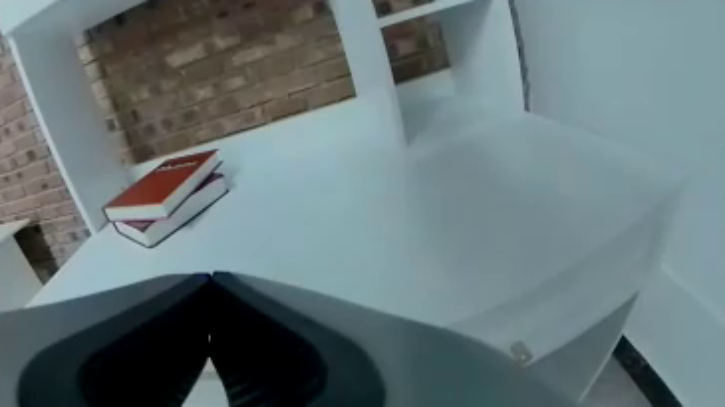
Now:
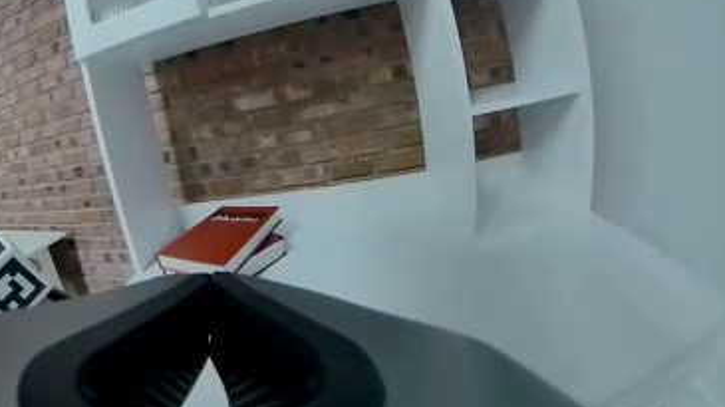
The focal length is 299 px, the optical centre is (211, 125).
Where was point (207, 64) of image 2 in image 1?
[136, 27]
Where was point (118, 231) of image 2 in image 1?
[74, 205]
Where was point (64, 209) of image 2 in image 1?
[24, 196]
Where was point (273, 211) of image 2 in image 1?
[212, 153]
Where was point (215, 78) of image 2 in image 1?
[145, 39]
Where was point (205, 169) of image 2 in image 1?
[149, 130]
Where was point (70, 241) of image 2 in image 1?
[35, 227]
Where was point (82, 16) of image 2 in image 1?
out of view
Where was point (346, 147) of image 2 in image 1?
[279, 87]
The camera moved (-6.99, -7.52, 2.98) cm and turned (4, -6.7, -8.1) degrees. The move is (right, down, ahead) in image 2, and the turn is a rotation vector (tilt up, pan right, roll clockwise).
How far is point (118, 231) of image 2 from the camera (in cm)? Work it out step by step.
In image 1: (74, 205)
Lens distortion: too large to triangulate
Depth ≈ 105.9 cm
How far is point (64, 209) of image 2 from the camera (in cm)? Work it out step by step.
In image 1: (24, 196)
Lens distortion: too large to triangulate
Depth ≈ 113.2 cm
